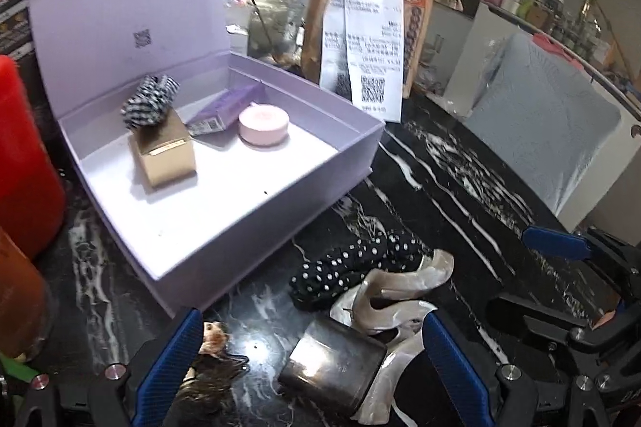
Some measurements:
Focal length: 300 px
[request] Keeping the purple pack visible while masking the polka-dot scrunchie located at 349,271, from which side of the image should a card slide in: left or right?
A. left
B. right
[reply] B.
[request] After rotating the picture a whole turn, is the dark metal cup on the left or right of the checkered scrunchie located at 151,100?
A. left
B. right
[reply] B.
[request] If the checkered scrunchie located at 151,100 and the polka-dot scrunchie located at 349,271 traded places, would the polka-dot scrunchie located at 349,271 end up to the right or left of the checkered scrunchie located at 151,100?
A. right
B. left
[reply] B.
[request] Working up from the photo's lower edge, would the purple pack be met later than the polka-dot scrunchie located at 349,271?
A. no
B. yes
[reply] B.
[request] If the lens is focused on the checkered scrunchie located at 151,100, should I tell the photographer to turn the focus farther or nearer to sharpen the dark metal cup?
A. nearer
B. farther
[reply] A.
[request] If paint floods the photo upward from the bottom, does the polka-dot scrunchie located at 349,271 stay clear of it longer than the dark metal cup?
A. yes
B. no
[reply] A.
